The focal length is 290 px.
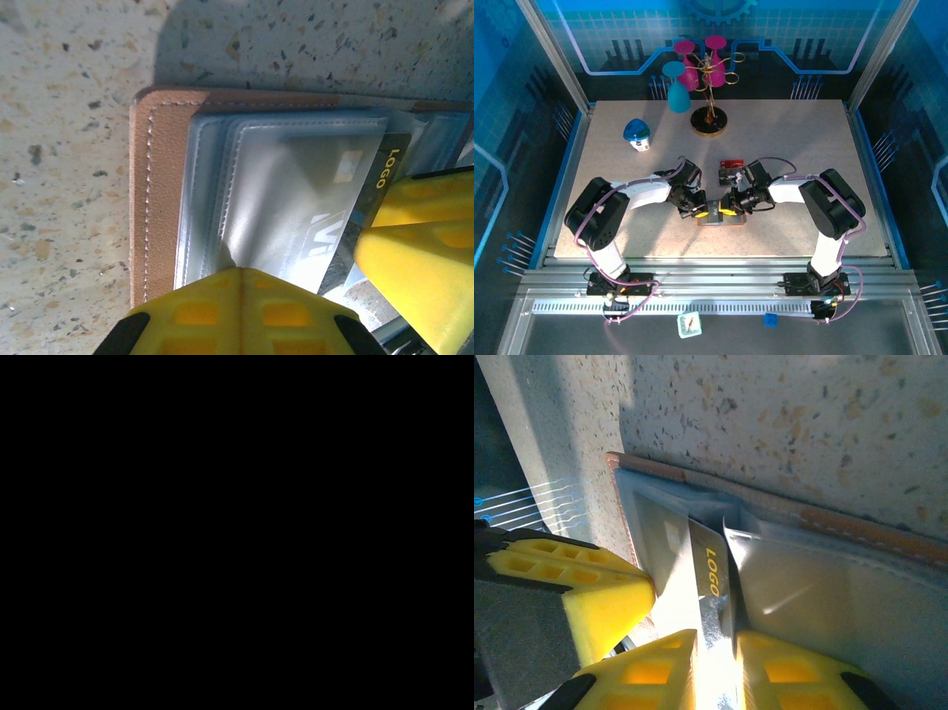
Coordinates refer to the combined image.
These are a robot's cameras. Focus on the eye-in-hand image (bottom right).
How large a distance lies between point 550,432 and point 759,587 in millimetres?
230

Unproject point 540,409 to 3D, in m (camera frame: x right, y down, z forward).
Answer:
(-0.135, -0.100, 0.227)

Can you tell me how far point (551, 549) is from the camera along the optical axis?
0.134m

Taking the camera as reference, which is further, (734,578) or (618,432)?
(618,432)

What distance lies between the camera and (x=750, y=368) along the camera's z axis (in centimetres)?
6.1

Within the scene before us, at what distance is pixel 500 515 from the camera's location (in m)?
0.585

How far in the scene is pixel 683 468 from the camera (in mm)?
95

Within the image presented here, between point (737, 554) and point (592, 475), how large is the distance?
14.1 cm

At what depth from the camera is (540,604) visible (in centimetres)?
9.9

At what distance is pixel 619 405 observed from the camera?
0.380 feet

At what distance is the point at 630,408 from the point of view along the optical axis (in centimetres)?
11.0

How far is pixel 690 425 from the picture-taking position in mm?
84

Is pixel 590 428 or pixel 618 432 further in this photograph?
pixel 590 428

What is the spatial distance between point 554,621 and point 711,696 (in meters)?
0.069

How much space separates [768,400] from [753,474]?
0.057 ft

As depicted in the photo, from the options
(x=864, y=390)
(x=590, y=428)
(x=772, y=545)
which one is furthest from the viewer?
(x=590, y=428)

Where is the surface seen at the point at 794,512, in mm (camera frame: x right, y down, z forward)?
(19, -5, 65)
